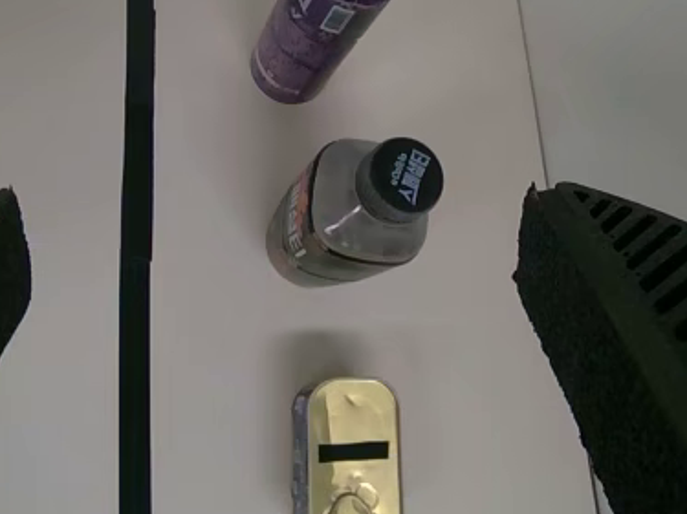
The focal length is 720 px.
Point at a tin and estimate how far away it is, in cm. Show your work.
Pixel: (347, 471)
Endpoints: (293, 475), (399, 470)
Size in the image = √((399 - 293)² + (475 - 470)²) = 106 px
True size ≈ 6.2 cm
Distance = focal length · true size / size in the image = 720 · 6.2 / 106 = 42.1 cm
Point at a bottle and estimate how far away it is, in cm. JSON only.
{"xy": [350, 216], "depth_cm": 36.0}
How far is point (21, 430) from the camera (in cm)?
40.5
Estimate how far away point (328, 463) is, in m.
0.407
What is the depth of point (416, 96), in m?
0.555
